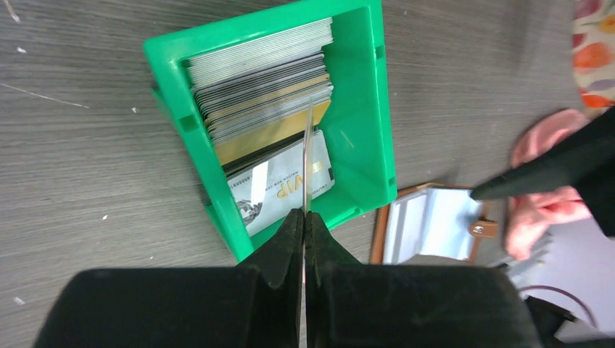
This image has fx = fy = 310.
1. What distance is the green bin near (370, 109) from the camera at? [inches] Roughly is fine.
That's 8 in.
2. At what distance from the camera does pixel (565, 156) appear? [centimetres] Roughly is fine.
Around 17 cm.
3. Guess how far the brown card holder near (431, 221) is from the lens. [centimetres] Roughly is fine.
I'd say 39 cm.
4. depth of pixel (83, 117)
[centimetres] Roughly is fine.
Estimated at 18 cm.
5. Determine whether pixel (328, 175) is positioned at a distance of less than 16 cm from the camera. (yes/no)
No
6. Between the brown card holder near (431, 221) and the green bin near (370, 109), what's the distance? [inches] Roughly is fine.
Approximately 10 in.
